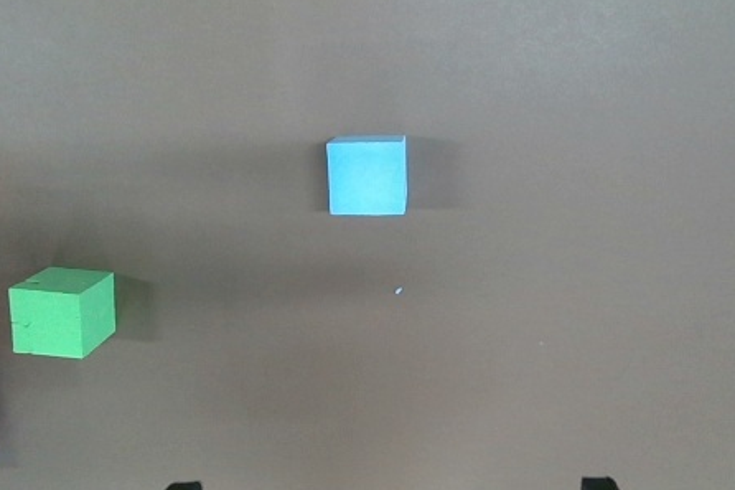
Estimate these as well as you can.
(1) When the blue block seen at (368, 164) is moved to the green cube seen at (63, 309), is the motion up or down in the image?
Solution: Down
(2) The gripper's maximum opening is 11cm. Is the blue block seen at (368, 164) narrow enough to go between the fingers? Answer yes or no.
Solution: Yes
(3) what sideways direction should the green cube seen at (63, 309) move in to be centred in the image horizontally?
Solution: Right
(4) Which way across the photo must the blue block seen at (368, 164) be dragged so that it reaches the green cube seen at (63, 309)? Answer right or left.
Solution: Left
